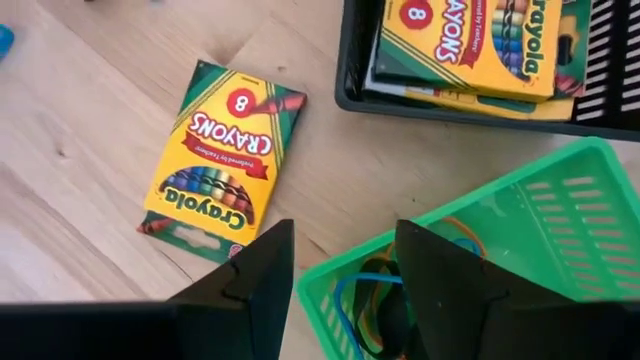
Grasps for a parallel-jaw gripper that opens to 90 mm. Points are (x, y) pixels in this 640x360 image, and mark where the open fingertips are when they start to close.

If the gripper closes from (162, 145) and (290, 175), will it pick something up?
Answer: Yes

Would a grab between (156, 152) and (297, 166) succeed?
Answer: Yes

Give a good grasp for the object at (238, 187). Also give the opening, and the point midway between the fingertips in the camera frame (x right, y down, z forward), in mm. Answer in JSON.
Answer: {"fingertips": [[162, 130], [297, 177]], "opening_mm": 90, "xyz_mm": [-56, -15, 202]}

